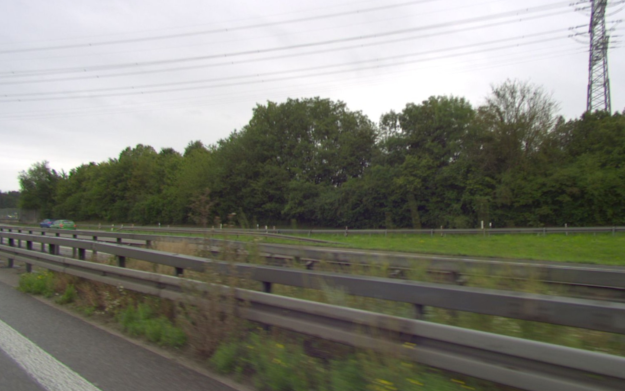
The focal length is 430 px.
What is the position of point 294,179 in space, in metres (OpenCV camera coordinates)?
(-2.27, -1.96, 56.24)

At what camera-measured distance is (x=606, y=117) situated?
39.5 metres

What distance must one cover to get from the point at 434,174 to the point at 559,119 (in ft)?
45.5

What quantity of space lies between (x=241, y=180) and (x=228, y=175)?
7.29 ft

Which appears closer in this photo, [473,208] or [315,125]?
[473,208]

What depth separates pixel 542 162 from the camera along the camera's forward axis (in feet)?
126

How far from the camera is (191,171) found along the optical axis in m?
68.0

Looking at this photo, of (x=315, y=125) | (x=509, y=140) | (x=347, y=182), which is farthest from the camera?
(x=315, y=125)

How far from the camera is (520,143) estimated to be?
40.0 metres

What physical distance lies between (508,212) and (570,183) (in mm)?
6265

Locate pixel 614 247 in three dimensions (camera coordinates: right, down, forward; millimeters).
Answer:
(17087, 2813, 23317)

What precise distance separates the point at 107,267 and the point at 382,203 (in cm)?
3955

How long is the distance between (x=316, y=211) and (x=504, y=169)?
2149 centimetres

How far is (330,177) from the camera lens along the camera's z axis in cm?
5520

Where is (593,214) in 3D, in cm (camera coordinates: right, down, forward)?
(2397, 156, 3539)

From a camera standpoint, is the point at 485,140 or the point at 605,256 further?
the point at 485,140

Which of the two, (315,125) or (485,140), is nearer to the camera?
(485,140)

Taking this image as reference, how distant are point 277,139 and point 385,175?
19.3m

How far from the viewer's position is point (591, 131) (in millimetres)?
39612

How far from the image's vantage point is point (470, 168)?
42559mm

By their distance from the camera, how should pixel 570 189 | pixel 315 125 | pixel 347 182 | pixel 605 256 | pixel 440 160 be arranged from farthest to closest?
pixel 315 125 → pixel 347 182 → pixel 440 160 → pixel 570 189 → pixel 605 256

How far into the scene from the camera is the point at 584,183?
1362 inches

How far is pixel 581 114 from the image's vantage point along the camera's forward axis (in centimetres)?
4097
